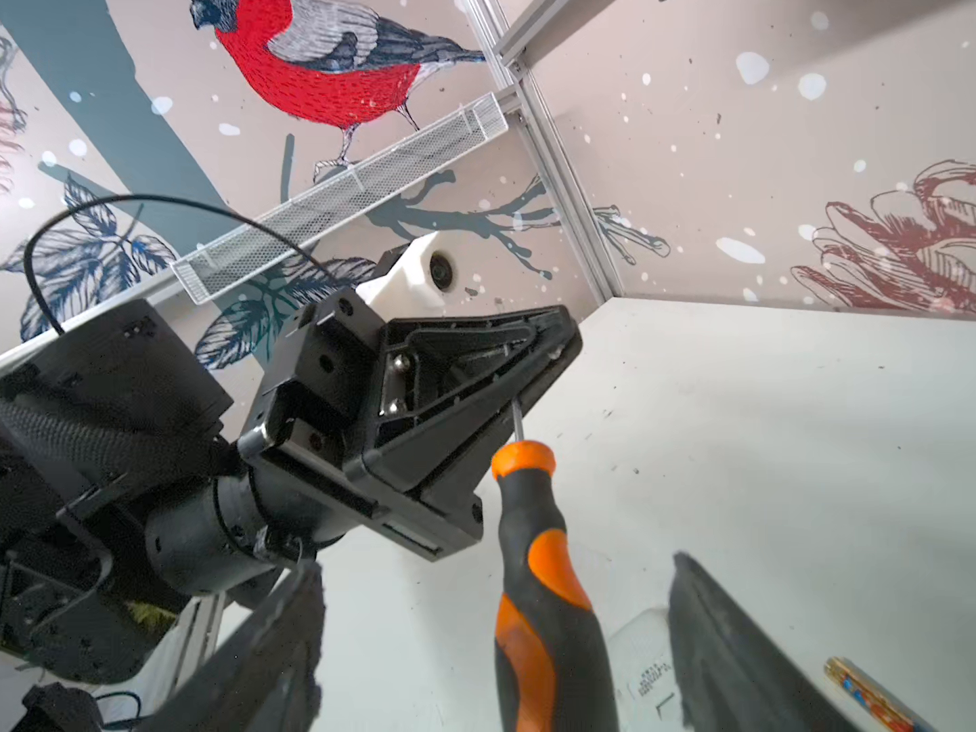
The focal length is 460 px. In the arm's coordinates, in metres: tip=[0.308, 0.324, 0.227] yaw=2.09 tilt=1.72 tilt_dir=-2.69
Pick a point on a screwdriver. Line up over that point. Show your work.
Screwdriver: at (536, 552)
Spot straight below the gripper: (526, 637)
Offset right in the picture ≈ 0.006 m
Offset up in the picture ≈ 0.016 m
Picture right, in the arm's axes = (cos(yaw), sin(yaw)) = (cos(2.09), sin(2.09)) = (-0.496, 0.868)
Picture up, in the arm's axes = (-sin(yaw), cos(yaw)) = (-0.868, -0.496)
Move = offset right × picture right + offset up × picture up = 0.006 × (-0.496, 0.868) + 0.016 × (-0.868, -0.496) = (-0.017, -0.003) m
Target = tip + move = (0.308, 0.324) + (-0.017, -0.003) = (0.291, 0.321) m
Distance to move = √((-0.017)² + (-0.003)²) = 0.017 m
Already lined up (within 0.02 m)? 0.017 < 0.02, so yes
